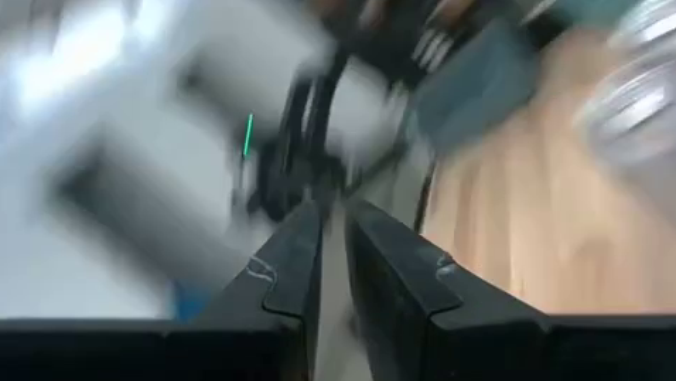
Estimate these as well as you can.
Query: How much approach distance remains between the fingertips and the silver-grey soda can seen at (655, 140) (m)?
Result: The forward distance from the fingertips along the gripper's pointing direction to the silver-grey soda can seen at (655, 140) is 0.099 m.
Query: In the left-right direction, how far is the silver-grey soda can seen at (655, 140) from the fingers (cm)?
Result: The lateral move that lines the hand up with the silver-grey soda can seen at (655, 140) is 15.2 cm to the right.
